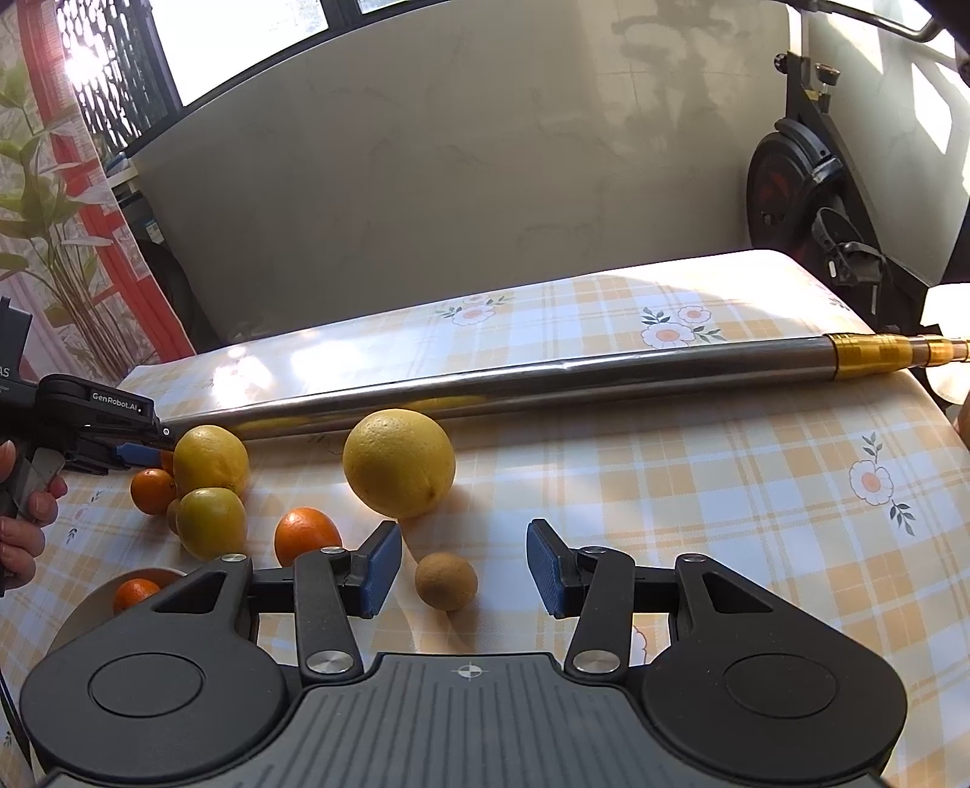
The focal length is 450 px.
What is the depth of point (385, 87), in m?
1.029
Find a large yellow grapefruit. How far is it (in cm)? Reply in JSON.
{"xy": [399, 462], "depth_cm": 21.1}
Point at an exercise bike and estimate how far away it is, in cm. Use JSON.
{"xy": [807, 180], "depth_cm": 63.8}
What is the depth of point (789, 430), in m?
0.209
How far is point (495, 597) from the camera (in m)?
0.194
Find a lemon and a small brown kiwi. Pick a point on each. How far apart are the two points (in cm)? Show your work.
Lemon: pixel (210, 459), depth ≈ 26.0 cm
Small brown kiwi: pixel (445, 579), depth ≈ 18.3 cm
Gap across the image ≈ 16.1 cm
Depth gap = 26.0 − 18.3 = 7.7 cm
Total distance = √(gap across the image² + depth gap²) = √(16.1² + 7.7²) = 17.8 cm
